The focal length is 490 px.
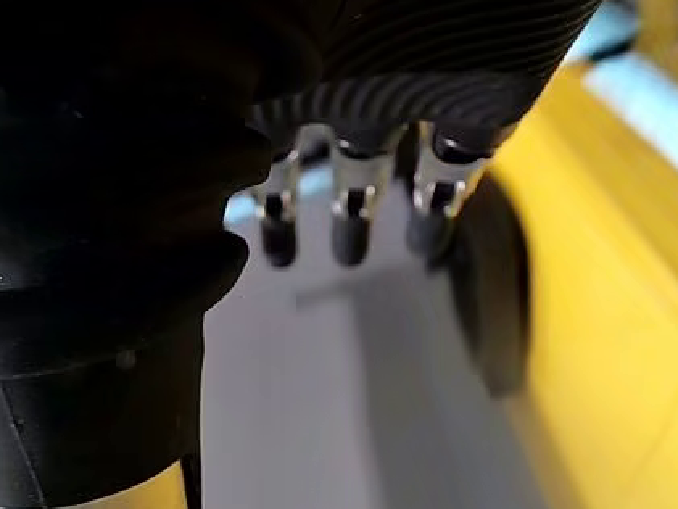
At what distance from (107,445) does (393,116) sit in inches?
3.47

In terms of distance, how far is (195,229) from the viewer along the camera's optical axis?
65 millimetres

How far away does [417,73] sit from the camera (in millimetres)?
101

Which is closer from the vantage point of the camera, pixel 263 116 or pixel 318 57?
pixel 318 57

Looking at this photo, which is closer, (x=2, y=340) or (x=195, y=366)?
(x=2, y=340)

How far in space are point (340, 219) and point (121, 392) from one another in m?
0.134

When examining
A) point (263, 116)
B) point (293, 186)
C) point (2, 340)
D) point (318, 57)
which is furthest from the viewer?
point (293, 186)

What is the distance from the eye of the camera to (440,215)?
186mm

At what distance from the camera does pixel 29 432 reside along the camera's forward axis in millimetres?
62

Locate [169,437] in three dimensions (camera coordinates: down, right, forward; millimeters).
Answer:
(31, -29, 78)

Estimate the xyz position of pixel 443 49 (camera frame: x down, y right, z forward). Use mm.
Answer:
(-36, 18, 95)

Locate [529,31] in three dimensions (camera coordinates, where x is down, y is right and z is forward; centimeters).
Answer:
(-3.8, 3.2, 9.5)

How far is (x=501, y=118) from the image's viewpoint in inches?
4.71

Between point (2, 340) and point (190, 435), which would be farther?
point (190, 435)

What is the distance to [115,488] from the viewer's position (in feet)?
0.234

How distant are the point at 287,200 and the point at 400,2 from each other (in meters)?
0.091

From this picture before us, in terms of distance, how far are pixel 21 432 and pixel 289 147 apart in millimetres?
90

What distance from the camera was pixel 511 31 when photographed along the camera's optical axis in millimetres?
94

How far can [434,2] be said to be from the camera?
8.4 centimetres

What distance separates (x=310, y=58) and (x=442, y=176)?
0.344 feet

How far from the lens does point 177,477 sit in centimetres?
8.3

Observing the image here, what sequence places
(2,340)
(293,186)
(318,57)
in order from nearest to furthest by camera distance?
(2,340), (318,57), (293,186)
